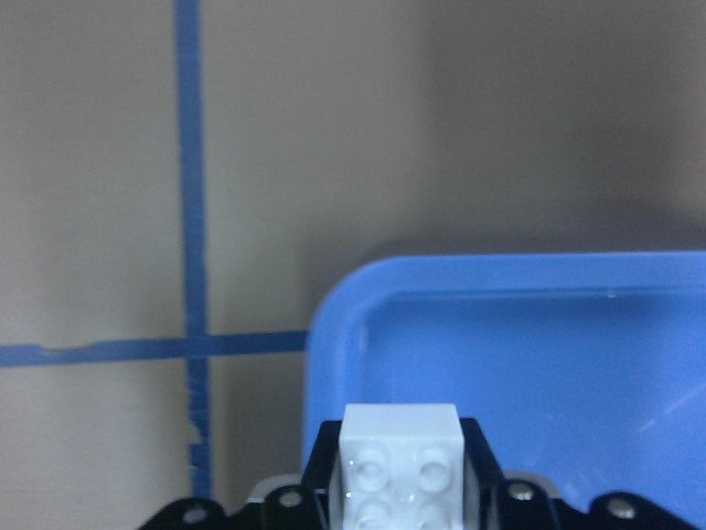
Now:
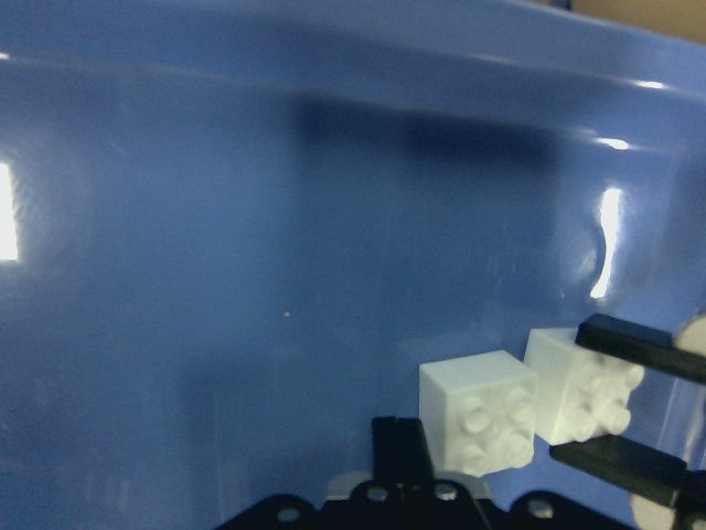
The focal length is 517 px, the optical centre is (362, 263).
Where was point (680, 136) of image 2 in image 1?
out of view
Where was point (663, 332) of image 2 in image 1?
on the gripper
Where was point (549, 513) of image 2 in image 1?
on the gripper
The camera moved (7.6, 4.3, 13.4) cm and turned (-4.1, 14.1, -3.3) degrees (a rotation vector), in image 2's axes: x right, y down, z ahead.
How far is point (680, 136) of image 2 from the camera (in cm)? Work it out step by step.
In image 1: out of view, so can't triangulate
Depth: about 17.4 cm
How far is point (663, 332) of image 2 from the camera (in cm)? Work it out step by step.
In image 1: it moves with the camera, so can't triangulate
Depth: about 16.1 cm
